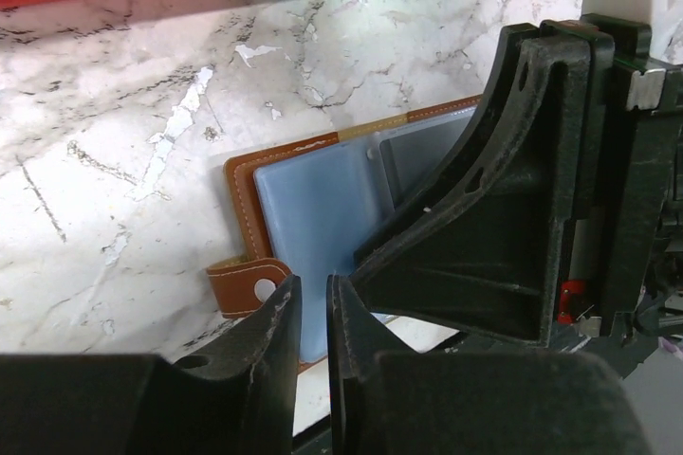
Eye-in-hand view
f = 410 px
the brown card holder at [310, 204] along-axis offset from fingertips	46 mm
